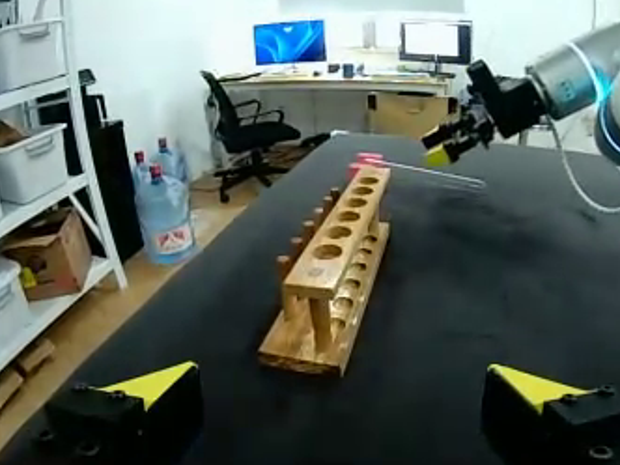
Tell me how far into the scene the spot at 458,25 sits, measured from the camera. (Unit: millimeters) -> 2244 millimeters
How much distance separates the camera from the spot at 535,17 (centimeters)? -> 218.6 centimeters
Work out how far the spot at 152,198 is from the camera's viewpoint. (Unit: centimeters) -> 176.0 centimeters
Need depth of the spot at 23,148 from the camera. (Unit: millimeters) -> 1104 millimeters
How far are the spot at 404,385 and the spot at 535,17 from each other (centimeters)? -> 296.4 centimeters
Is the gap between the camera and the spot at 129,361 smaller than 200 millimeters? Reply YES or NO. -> NO
